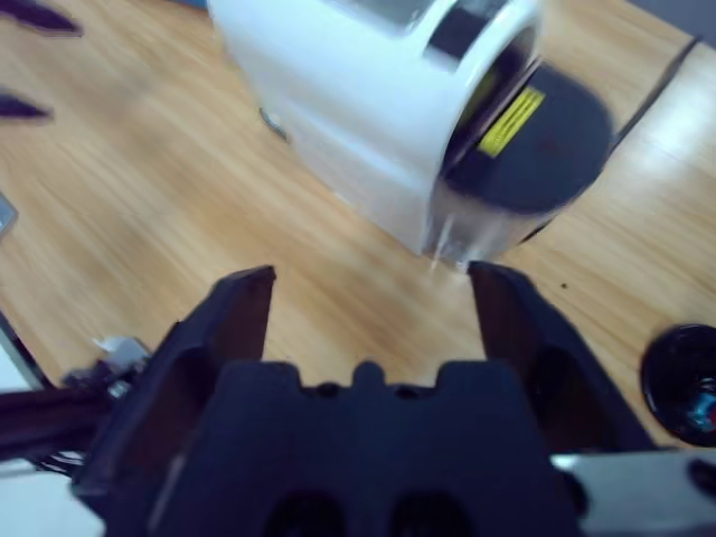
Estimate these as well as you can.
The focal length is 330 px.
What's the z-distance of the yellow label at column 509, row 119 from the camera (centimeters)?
Its depth is about 19.8 centimeters.
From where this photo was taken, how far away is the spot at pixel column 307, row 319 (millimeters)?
The camera is 357 millimeters from the spot at pixel column 307, row 319.
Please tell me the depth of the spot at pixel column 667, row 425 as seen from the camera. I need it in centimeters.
Maybe 29.2 centimeters.
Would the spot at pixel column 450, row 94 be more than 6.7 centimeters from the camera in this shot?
yes
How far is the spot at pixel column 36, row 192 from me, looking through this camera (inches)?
Around 17.0 inches.
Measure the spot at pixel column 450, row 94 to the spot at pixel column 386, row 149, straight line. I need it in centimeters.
Close to 5.8 centimeters.
